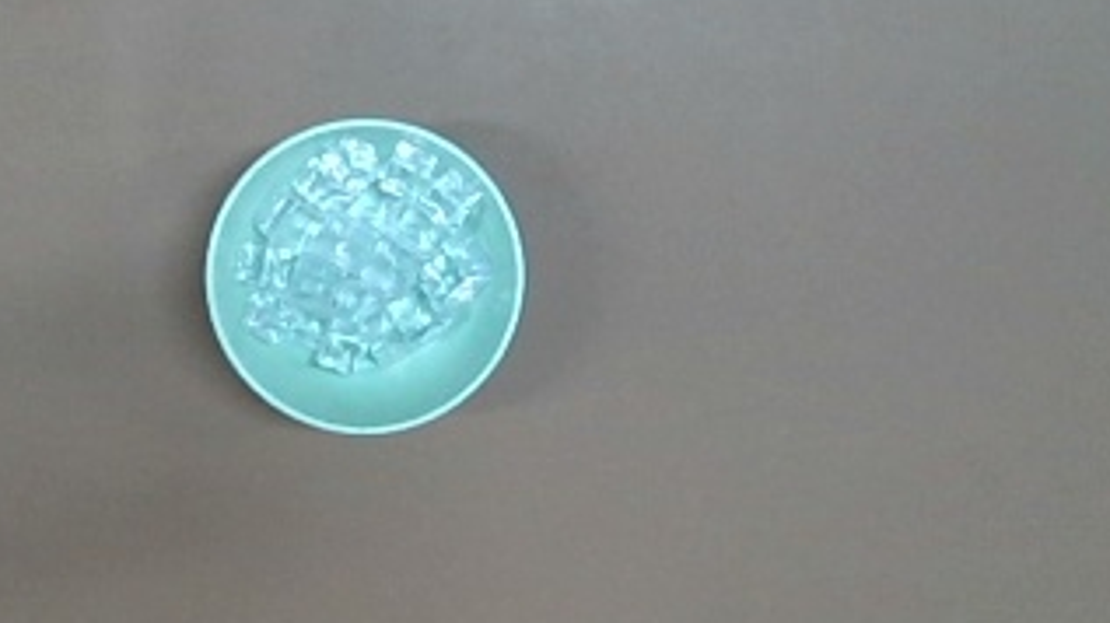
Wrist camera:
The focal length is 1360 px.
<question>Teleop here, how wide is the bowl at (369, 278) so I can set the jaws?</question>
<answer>13.6 cm</answer>
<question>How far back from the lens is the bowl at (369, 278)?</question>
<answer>60.1 cm</answer>
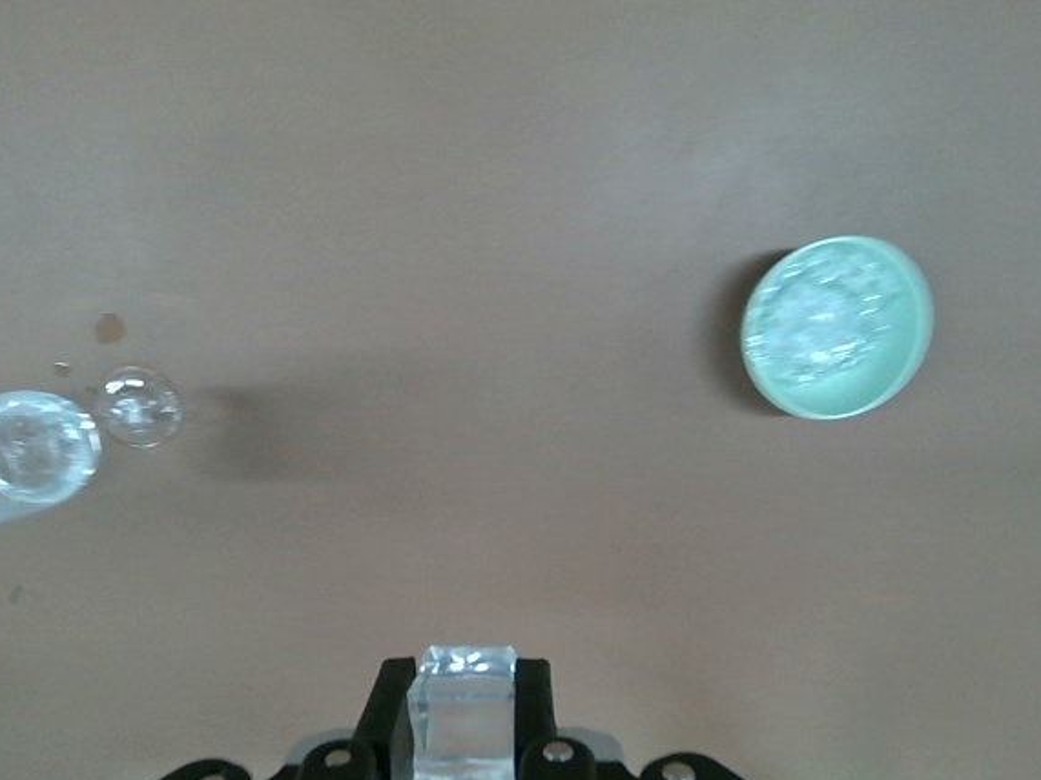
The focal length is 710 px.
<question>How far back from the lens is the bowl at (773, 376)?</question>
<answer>55.4 cm</answer>
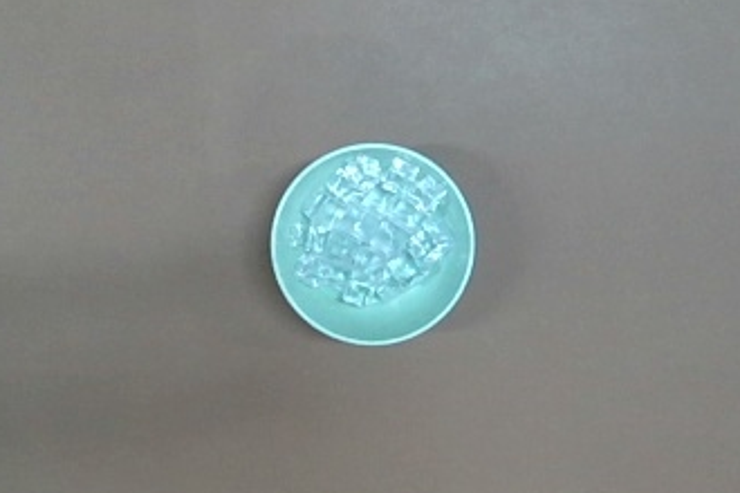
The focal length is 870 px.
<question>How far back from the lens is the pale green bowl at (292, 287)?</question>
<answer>59.2 cm</answer>
